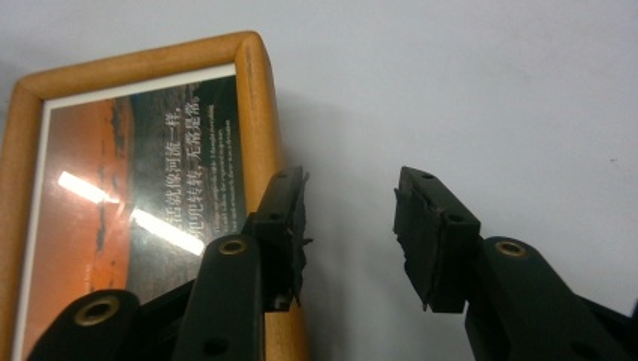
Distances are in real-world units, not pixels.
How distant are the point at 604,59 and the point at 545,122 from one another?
0.064 m

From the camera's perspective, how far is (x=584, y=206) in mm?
151

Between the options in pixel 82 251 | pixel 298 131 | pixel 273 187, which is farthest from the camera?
pixel 298 131

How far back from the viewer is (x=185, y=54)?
145 mm

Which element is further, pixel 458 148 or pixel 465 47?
pixel 465 47

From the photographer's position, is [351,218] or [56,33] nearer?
[351,218]

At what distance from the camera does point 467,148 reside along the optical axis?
175 mm

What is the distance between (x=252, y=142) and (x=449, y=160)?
10.4 cm

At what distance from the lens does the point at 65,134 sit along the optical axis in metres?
0.144

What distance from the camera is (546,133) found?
17.3cm

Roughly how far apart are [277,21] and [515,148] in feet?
0.622

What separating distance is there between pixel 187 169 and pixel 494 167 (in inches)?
5.79

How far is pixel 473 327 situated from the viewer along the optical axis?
2.70 inches

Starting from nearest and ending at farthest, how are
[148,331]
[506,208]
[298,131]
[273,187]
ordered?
[148,331] → [273,187] → [506,208] → [298,131]

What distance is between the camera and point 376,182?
0.172 m

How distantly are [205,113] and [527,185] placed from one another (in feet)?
0.510

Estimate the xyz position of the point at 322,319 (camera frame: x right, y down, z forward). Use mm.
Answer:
(2, 61, 143)

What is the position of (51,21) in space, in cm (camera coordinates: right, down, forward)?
(-24.4, -14.5, 29.7)

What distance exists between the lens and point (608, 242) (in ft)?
0.466

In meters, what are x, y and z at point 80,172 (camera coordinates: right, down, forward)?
(-0.101, -0.003, 0.138)

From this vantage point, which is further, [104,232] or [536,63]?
[536,63]

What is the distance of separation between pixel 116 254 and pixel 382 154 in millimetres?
133

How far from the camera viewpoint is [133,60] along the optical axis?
147 millimetres
